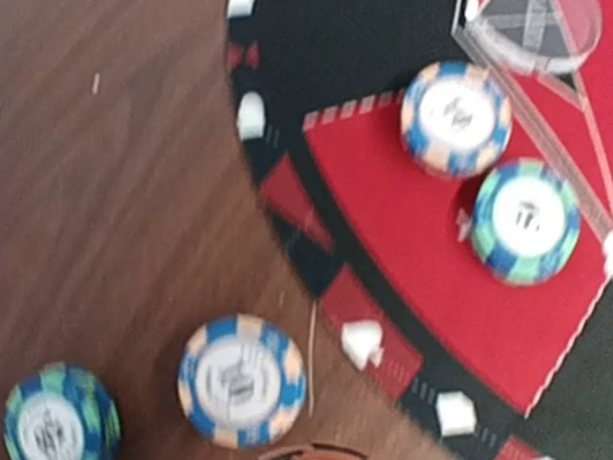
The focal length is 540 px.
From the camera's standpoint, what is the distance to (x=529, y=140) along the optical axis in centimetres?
19.8

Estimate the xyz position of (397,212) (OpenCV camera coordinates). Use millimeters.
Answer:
(33, -6, 195)

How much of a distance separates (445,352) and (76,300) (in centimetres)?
13.9

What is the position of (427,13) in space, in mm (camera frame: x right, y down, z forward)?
(51, -91, 214)

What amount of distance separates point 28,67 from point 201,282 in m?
0.14

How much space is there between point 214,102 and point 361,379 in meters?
0.12

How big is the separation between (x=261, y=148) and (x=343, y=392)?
0.311ft

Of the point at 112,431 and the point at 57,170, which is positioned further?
the point at 57,170

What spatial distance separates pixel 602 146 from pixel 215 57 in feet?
0.54

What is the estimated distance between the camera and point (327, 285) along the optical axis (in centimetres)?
19.0

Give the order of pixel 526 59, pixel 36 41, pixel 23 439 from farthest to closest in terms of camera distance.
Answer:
pixel 36 41 > pixel 526 59 > pixel 23 439

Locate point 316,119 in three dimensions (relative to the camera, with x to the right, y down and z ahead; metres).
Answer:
(0.004, -0.042, 0.206)

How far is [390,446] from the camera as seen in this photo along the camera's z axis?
0.583 feet

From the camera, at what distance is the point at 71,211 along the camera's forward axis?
0.677 ft

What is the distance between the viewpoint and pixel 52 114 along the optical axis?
0.715ft

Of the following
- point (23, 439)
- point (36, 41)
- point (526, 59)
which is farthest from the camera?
point (36, 41)

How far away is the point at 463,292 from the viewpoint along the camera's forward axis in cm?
18.6

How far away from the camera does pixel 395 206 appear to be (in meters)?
0.20

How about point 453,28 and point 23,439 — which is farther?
point 453,28

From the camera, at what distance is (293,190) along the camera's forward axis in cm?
19.9

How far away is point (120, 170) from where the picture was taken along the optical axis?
0.21 m

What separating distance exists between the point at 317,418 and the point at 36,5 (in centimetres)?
23.2

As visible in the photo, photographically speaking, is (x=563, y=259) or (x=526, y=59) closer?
(x=563, y=259)
